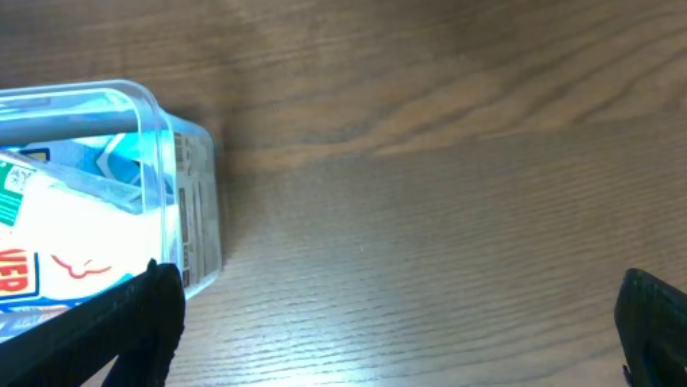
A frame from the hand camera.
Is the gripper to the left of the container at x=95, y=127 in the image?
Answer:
no
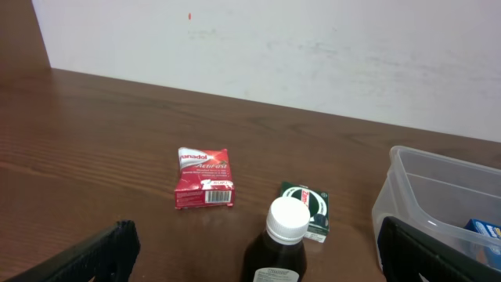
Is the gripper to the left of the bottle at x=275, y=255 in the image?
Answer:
yes
